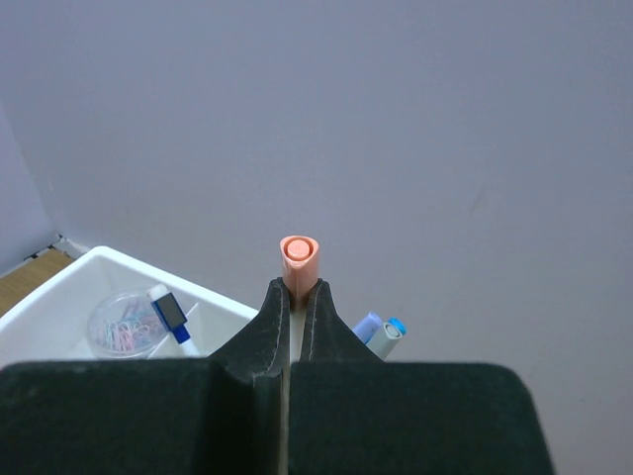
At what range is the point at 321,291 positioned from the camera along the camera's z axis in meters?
0.130

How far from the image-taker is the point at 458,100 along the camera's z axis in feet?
0.895

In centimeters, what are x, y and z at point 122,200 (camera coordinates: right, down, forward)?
(-28.0, -5.6, 54.8)

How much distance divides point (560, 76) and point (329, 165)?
184 millimetres

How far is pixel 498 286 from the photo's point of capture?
0.335 meters

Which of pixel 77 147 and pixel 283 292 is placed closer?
pixel 283 292

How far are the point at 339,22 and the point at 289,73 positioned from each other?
60 mm

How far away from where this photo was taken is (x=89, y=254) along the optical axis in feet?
0.964

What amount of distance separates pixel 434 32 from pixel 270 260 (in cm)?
29.5

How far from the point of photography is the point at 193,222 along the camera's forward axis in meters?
0.495

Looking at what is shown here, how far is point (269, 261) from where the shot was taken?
464mm

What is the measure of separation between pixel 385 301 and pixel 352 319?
57mm

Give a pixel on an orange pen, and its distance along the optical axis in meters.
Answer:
(299, 255), 0.121 meters

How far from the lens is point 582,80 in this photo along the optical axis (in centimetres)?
23.4

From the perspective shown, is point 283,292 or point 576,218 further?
point 576,218

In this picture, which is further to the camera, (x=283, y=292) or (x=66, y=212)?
(x=66, y=212)

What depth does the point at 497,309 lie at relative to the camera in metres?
0.347

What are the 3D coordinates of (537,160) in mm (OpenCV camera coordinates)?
(152, -55, 269)
